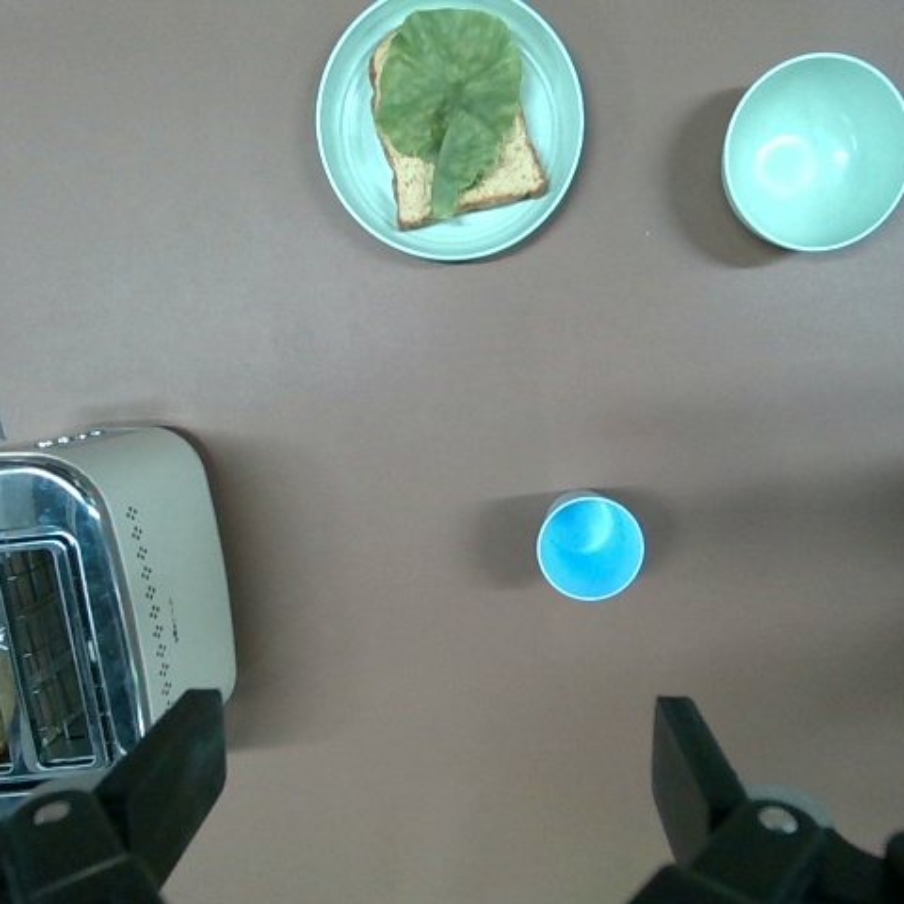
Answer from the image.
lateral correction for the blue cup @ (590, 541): right
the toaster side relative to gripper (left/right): left
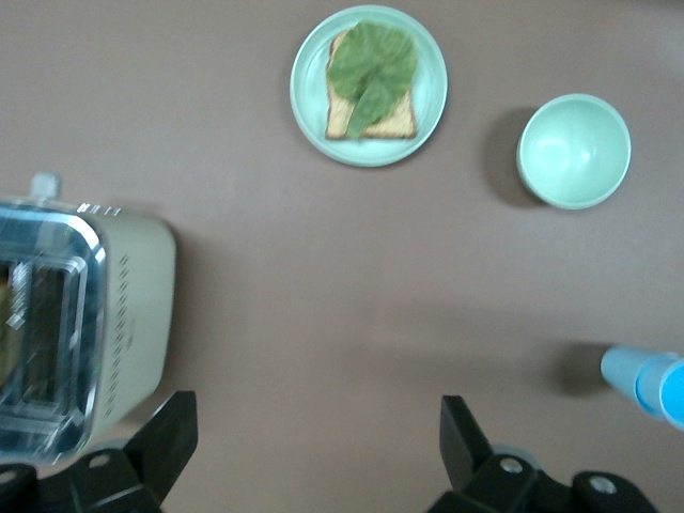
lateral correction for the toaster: left
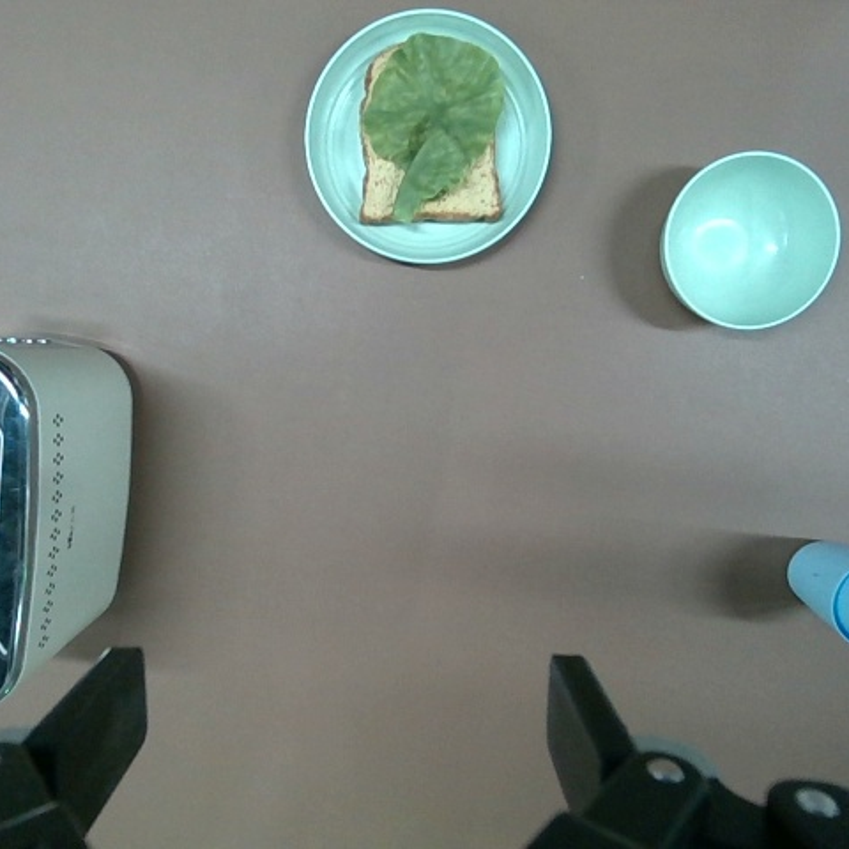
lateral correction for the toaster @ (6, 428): left
